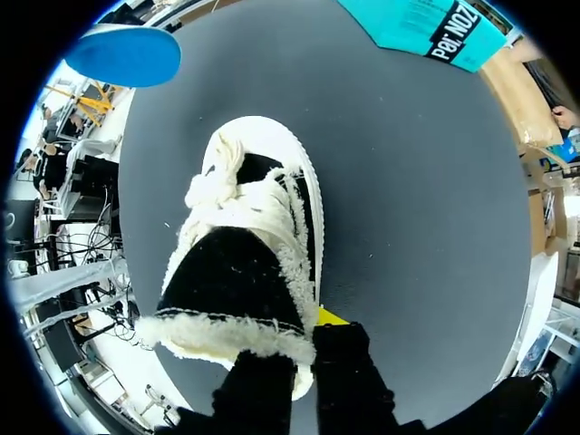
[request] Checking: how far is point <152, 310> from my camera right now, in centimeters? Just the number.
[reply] 18.9
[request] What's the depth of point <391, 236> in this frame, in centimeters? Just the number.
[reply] 16.7
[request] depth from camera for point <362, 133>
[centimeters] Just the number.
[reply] 16.6
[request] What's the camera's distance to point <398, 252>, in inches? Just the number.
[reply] 6.6
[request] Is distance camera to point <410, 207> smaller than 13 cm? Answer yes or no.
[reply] No
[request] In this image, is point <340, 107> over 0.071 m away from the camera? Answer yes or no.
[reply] Yes
